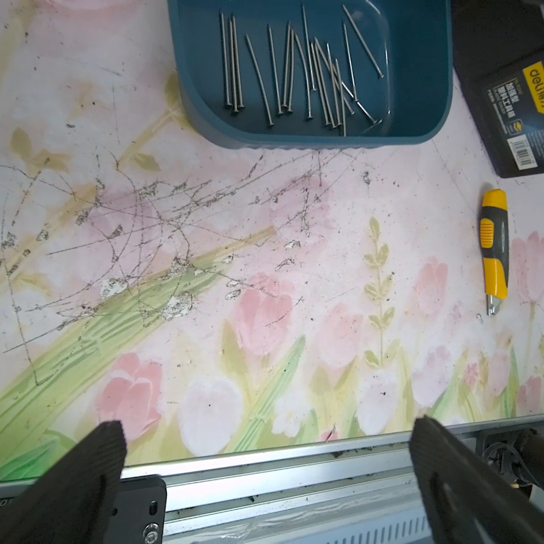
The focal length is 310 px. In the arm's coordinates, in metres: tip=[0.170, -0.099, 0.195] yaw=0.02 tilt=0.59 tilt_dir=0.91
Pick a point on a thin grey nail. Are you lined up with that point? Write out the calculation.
Thin grey nail: at (380, 70)
Spot straight below the gripper: (186, 325)
Gap right in the picture ≈ 0.201 m
Gap up in the picture ≈ 0.237 m
Picture right, in the arm's axes = (cos(yaw), sin(yaw)) = (cos(0.02), sin(0.02)) = (1.000, 0.020)
Picture up, in the arm's axes = (-sin(yaw), cos(yaw)) = (-0.020, 1.000)
Move = gap right * picture right + gap up * picture up = 0.201 * (1.000, 0.020) + 0.237 * (-0.020, 1.000) = (0.196, 0.241) m
New position = tip + move = (0.170, -0.099) + (0.196, 0.241) = (0.366, 0.142) m
Length of the move = sqrt(0.196^2 + 0.241^2) = 0.311 m
Lined up (within 0.02 m)? 0.311 >= 0.02, so no
